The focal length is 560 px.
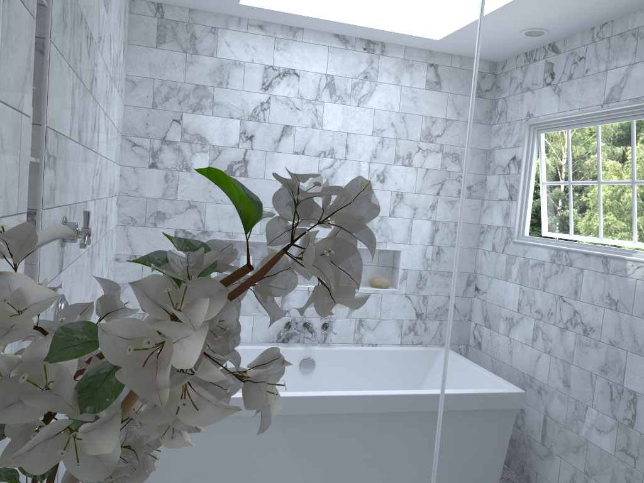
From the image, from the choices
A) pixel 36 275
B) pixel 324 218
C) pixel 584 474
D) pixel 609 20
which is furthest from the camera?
pixel 609 20

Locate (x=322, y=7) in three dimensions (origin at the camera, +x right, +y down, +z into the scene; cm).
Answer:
(1, -239, 568)

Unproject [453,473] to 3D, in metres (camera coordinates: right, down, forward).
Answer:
(0.86, 1.51, 3.64)

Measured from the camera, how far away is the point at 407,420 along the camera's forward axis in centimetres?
382

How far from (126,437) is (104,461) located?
15cm

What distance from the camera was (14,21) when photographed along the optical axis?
3875 mm

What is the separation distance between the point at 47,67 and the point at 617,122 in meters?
4.52

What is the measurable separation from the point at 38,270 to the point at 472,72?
14.5 feet

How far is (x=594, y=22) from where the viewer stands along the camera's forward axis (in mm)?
5007

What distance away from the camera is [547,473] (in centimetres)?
364

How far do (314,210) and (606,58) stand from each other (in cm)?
534

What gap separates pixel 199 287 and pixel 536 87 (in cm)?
558

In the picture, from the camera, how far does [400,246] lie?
518 cm

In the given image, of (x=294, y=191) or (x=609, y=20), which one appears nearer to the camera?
(x=294, y=191)

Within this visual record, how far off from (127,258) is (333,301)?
5.11m

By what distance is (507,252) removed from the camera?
488 cm

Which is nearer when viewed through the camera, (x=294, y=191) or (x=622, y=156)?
(x=294, y=191)

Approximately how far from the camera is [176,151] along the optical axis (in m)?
5.51

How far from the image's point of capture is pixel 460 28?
17.8 feet

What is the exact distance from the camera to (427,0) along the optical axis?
18.7 ft

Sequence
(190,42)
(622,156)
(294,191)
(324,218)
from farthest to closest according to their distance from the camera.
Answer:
(190,42), (622,156), (324,218), (294,191)

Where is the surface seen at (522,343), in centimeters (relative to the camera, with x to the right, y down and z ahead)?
(156, 79, 433)

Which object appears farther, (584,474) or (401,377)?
(401,377)
